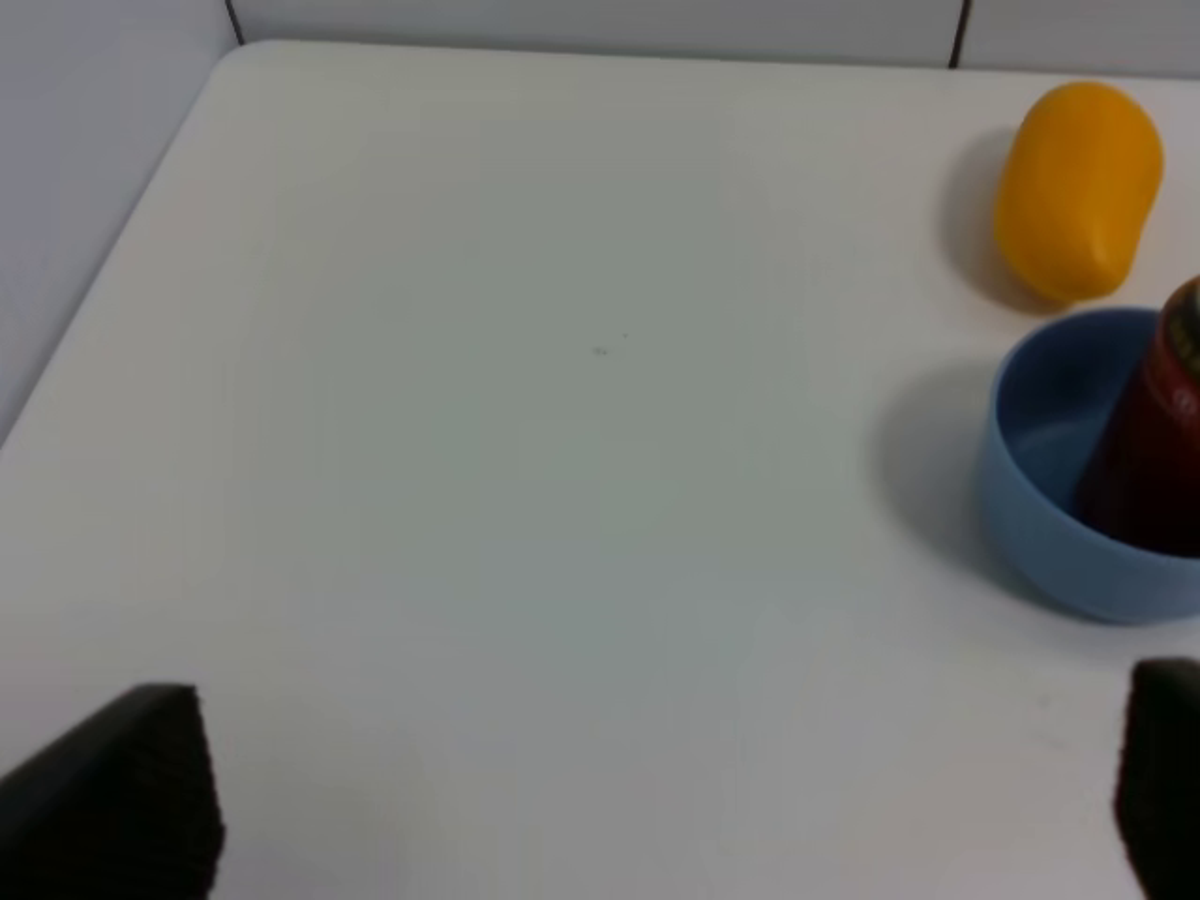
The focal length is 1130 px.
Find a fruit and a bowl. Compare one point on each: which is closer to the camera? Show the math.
Fruit: at (1077, 186), depth ≈ 47.5 cm
Bowl: at (1043, 533), depth ≈ 38.5 cm
Comparison: 38.5 < 47.5
Closer: bowl
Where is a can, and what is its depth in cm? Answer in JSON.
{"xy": [1154, 439], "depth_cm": 36.6}
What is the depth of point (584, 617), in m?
0.414
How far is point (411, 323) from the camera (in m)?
0.505
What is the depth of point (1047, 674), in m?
0.399
